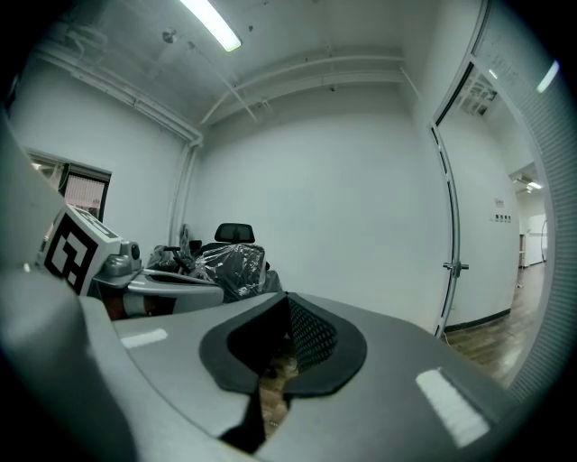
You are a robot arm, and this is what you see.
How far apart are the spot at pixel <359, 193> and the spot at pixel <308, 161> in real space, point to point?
72.1 cm
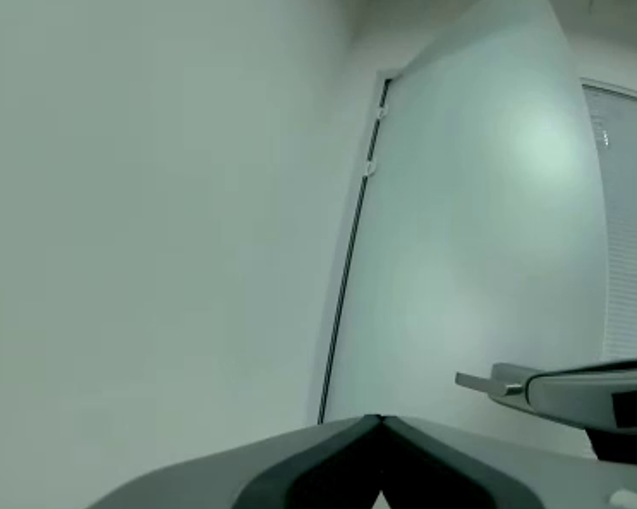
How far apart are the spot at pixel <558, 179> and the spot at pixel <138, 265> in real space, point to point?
121.2 cm
